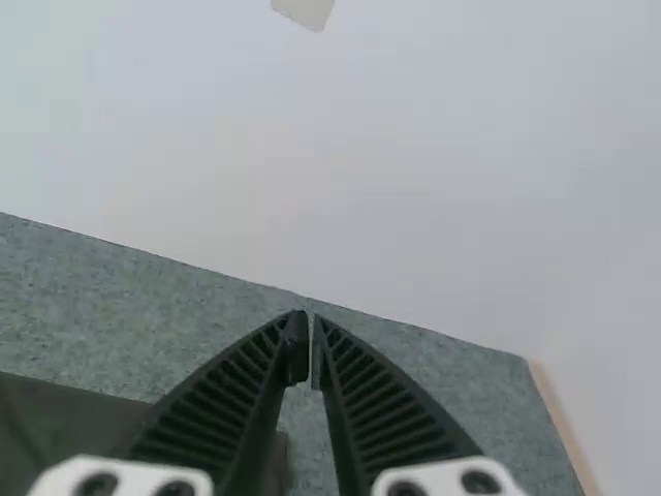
### 0.9 meters: is point (369, 67) farther than that from the camera?
no

### Tell me the distance between the camera and point (16, 143). In metres, please.
about 0.522 meters

### What is the distance between the camera and point (459, 360) (metres)?
about 0.666 meters

### Of point (76, 479) and point (590, 350), which one is farther from the camera?
point (590, 350)

### Estimate the real-world distance between point (459, 360) and point (76, 479). In metres, please.
about 0.645 meters

### From this vantage point, how far off is point (345, 155) (metres)?
about 0.527 meters

### Give me the range from the camera to point (168, 299). In metres, please.
about 0.560 meters

### How far is point (369, 67) located from point (16, 143) (metres)?
about 0.401 meters

